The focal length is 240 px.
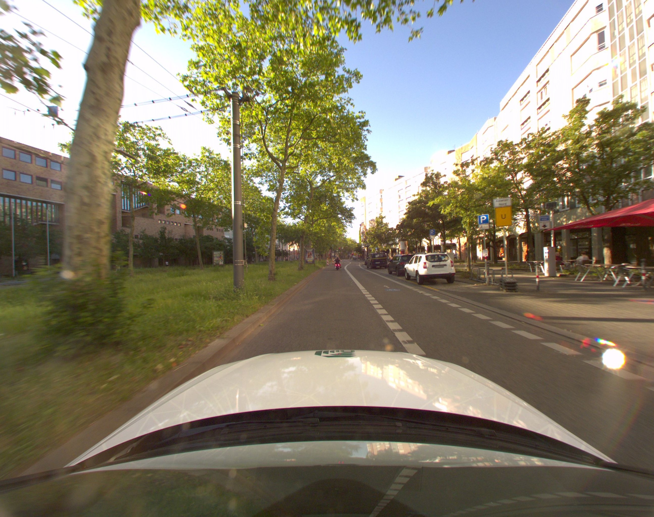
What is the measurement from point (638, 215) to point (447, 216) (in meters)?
10.3

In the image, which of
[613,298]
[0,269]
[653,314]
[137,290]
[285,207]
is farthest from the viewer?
[0,269]

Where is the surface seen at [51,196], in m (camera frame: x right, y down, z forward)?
(-48.09, -10.22, 42.07)

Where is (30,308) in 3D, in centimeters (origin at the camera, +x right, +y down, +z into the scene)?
(-940, 160, 764)

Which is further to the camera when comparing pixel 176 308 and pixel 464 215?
pixel 464 215

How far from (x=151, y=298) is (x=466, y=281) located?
1294cm

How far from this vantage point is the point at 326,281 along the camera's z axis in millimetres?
15264

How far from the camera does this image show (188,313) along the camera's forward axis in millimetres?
5138

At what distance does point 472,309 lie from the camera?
6739mm

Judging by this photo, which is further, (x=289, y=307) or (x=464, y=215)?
(x=464, y=215)

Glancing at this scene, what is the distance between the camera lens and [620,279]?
424 inches

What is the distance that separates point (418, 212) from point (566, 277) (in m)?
10.3

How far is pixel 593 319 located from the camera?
5.27m

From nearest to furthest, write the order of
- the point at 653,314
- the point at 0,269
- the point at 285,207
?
1. the point at 653,314
2. the point at 285,207
3. the point at 0,269

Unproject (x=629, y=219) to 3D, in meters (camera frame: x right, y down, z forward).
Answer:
(13.96, -1.74, 11.45)

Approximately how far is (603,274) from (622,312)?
346 inches

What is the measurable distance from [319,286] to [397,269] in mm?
8329

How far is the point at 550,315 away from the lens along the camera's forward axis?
574 cm

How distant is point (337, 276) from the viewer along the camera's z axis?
19211 millimetres

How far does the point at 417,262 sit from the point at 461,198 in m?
4.20

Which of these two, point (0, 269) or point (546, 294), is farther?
point (0, 269)

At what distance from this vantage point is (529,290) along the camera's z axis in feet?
29.5

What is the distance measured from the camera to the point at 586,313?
19.0 feet
